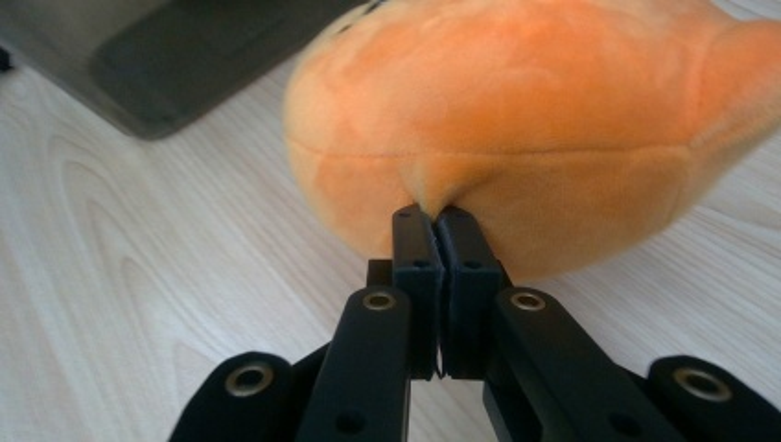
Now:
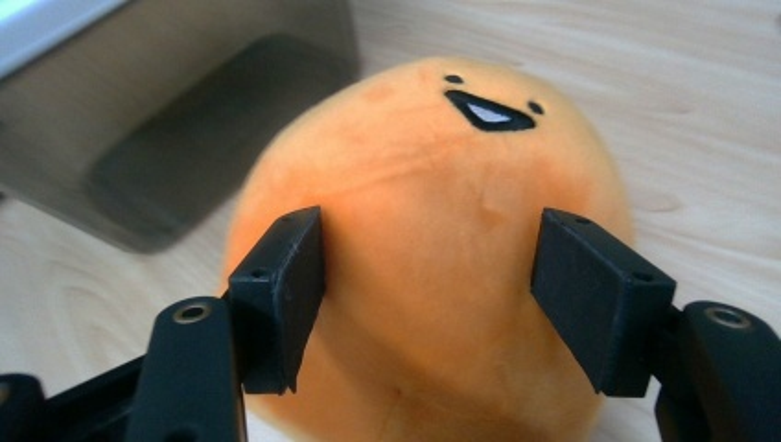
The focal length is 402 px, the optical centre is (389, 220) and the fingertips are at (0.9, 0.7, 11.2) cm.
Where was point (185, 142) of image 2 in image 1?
[193, 34]
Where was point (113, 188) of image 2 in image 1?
[120, 70]
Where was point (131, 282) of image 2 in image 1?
[129, 164]
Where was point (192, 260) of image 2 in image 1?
[188, 152]
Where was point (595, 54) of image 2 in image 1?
out of view
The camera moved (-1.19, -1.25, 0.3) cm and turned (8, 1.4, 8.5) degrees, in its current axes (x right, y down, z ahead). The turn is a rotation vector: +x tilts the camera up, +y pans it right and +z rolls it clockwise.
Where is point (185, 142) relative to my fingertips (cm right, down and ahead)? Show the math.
In image 1: (193, 34)
Lens distortion: small, but the parallax is too slight for a reliable depth
Estimated depth ≈ 25.5 cm
Right of the camera ≈ -13.1 cm
Down from the camera ≈ -5.0 cm
Offset = (right, down, depth) - fingertips = (-13.1, -5.0, 25.5) - (0.9, 0.7, 11.2) = (-14.0, -5.7, 14.3) cm
Between the fingers? no
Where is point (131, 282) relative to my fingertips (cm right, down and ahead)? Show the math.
In image 1: (129, 164)
Lens distortion: small
Without the rotation = (129, 164) rotated by (-8, -1.4, -8.5) degrees = (114, 260)
Disparity in y = 260 - 282 = -22 px
Pixels from centre = 260 - 220 = 40 px
Depth = (focal length * move down - pixels from centre * move ahead) / disparity = (402 * (-1.25) - 40 * 0.3) / (-22) = (-502.5 - 12) / (-22) = -514.5 / (-22) = 23.4 cm
Right of the camera ≈ -15.2 cm
Down from the camera ≈ 3.7 cm
Offset = (right, down, depth) - fingertips = (-15.2, 3.7, 23.4) - (0.9, 0.7, 11.2) = (-16.1, 3.0, 12.2) cm
Between the fingers? no
